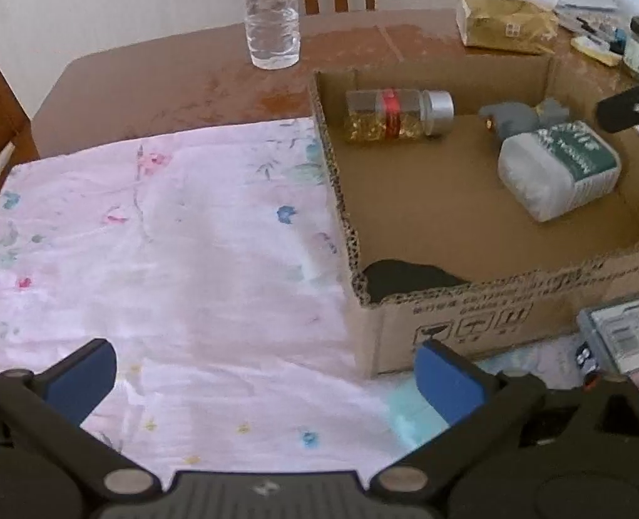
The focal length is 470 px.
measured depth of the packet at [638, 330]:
22.8cm
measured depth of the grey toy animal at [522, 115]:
34.4cm
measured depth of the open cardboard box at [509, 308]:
23.0cm
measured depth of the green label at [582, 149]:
30.0cm
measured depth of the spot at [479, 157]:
37.5cm
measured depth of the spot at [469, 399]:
10.7cm
